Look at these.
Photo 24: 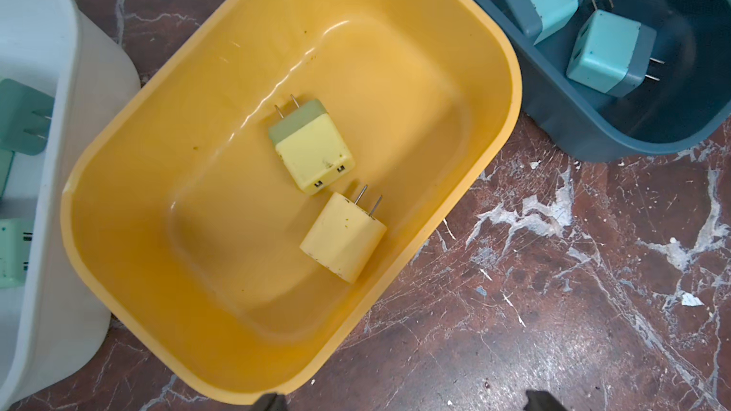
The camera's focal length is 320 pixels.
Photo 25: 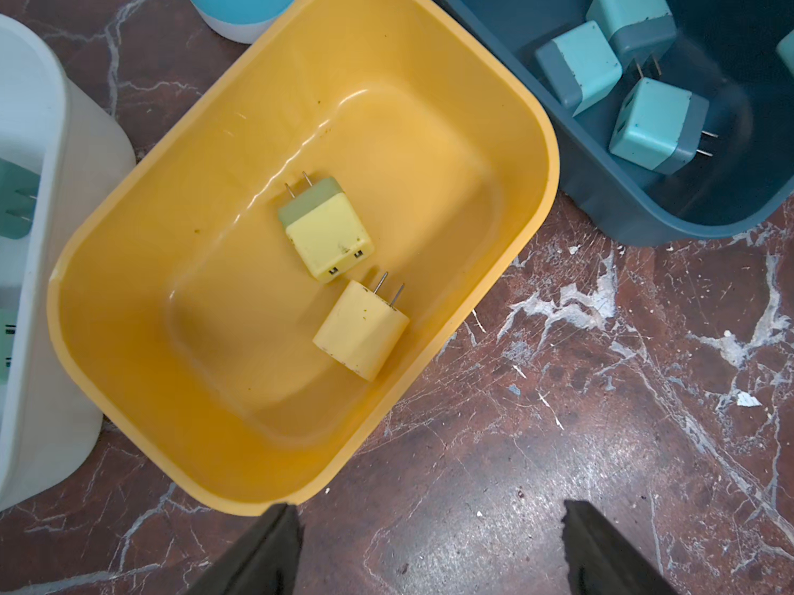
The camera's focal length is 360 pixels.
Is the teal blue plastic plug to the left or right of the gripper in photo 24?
right

